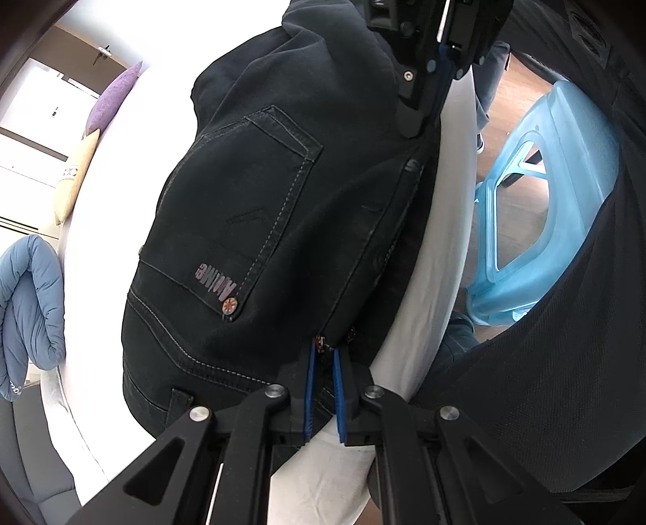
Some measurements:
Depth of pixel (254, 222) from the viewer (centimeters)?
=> roughly 13.5 centimeters
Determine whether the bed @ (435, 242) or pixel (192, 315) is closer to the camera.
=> the bed @ (435, 242)
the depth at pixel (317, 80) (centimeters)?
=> roughly 14.0 centimeters
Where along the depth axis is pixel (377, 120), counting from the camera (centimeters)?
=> roughly 12.8 centimeters
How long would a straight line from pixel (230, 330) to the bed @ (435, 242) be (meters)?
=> roughly 0.115 meters
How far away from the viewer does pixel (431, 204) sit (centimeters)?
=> roughly 11.4 centimeters
